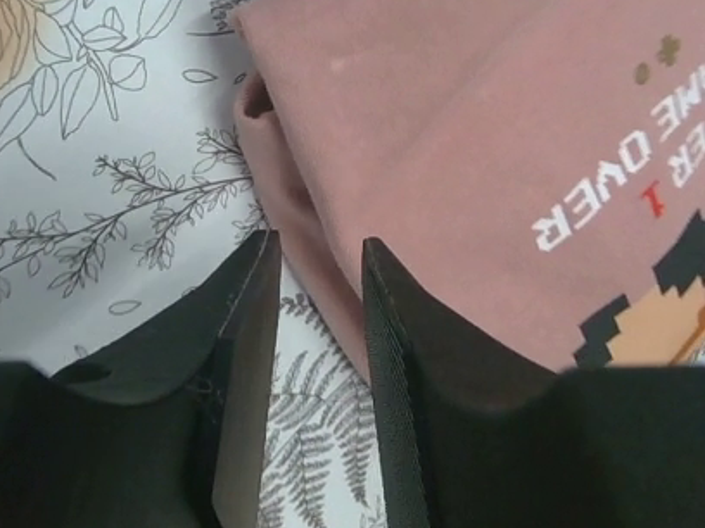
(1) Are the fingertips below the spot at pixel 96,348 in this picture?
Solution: no
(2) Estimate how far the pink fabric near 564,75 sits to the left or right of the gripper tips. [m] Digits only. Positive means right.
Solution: +0.073
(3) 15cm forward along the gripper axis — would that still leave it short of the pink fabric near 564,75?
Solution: no
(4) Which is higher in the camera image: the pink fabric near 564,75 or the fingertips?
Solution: the pink fabric near 564,75
